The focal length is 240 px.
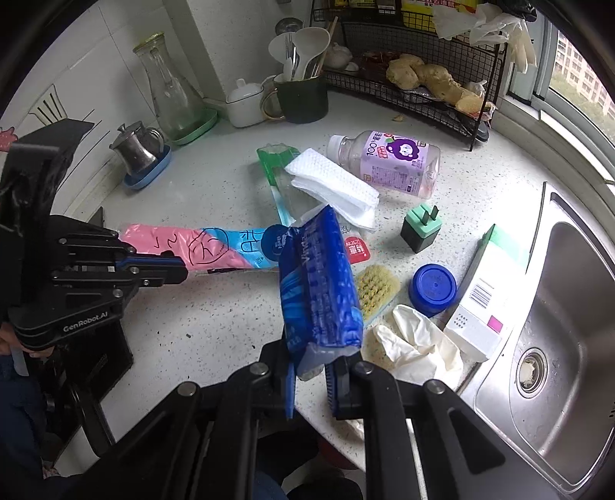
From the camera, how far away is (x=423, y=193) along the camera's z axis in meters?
0.236

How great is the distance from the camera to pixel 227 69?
12.79 inches

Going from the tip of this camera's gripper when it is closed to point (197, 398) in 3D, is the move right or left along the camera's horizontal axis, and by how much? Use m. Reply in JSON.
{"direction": "left", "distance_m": 0.039}

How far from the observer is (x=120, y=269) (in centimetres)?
10.9

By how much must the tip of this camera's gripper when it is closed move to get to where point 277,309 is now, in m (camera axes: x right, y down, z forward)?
(-0.033, 0.011, 0.095)

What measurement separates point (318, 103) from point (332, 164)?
195 mm

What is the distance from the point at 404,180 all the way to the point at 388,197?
0.110 feet

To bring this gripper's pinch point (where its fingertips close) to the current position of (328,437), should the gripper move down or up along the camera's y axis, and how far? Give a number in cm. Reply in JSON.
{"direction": "down", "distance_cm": 11.4}

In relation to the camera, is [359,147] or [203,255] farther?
[359,147]

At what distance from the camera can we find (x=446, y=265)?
0.701 ft

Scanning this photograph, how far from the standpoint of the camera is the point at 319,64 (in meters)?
0.293

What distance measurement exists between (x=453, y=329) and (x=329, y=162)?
0.678ft

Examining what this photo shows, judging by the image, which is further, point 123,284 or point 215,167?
point 215,167

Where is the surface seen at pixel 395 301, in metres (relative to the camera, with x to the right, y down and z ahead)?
(0.079, 0.037, 0.206)

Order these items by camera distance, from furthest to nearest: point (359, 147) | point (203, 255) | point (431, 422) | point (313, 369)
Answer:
point (359, 147)
point (203, 255)
point (313, 369)
point (431, 422)

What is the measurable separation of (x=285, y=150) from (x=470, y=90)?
0.335 metres

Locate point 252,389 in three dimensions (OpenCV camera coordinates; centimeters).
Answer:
(-2.0, 4.3, 6.9)

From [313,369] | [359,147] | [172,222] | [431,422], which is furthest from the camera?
[172,222]

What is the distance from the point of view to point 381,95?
34.3cm

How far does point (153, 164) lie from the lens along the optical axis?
35.9 cm

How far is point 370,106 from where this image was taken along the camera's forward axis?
14.59 inches

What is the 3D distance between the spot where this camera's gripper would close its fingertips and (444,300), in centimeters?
12.5

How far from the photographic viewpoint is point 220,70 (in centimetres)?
31.9

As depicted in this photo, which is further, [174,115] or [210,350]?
[174,115]

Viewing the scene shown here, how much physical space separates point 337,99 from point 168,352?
1.724ft

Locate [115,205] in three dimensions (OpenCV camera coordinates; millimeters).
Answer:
(-436, -125, 378)

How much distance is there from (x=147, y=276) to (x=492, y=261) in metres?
0.285
